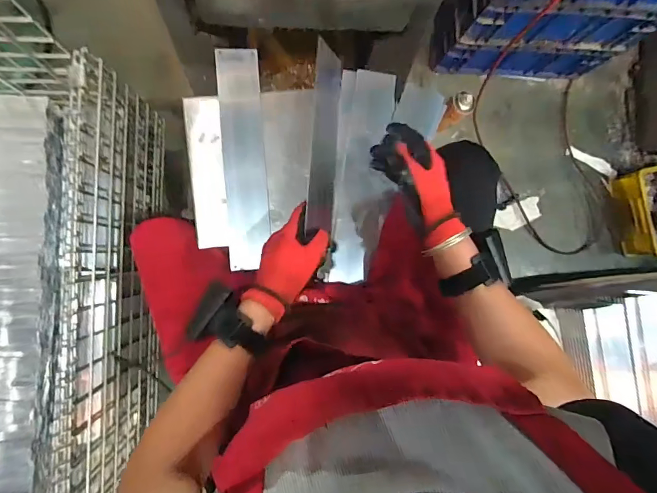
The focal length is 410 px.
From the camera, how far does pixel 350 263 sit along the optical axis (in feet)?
1.988

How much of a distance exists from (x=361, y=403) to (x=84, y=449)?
622 mm

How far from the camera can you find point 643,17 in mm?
951

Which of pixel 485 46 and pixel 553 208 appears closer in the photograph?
pixel 485 46

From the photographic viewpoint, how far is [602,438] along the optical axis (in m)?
0.241

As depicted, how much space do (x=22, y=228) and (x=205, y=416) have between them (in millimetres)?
972

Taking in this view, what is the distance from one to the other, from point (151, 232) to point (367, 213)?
13.28 inches

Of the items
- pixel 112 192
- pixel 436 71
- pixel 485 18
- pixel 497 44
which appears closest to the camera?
pixel 112 192

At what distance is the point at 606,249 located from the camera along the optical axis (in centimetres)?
124.2

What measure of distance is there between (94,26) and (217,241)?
32.32 inches

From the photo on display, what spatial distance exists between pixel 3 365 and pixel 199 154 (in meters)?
0.890

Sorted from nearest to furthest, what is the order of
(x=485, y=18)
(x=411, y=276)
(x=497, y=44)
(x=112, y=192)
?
(x=411, y=276), (x=112, y=192), (x=485, y=18), (x=497, y=44)

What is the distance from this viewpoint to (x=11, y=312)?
41.41 inches

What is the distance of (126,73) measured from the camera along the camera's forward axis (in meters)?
1.080

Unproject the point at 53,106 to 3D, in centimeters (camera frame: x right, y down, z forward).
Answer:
(-53.1, -27.1, 78.4)

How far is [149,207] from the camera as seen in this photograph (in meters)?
0.928

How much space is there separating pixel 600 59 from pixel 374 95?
0.909 meters

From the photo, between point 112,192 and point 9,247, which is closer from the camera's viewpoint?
point 112,192

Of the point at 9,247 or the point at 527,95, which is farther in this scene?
the point at 527,95

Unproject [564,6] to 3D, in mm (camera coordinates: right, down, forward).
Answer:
(526, -535, 904)

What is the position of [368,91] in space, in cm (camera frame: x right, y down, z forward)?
(6.2, -23.8, 62.2)

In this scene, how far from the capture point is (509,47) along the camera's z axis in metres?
1.062

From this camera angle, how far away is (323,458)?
0.846ft
